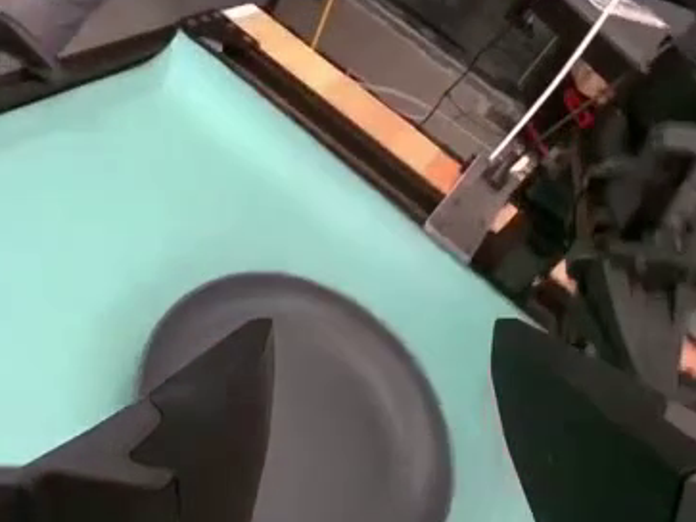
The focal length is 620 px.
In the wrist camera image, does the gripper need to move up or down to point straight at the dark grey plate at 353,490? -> down
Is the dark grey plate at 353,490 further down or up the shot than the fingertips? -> down
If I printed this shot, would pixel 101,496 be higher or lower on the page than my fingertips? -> lower
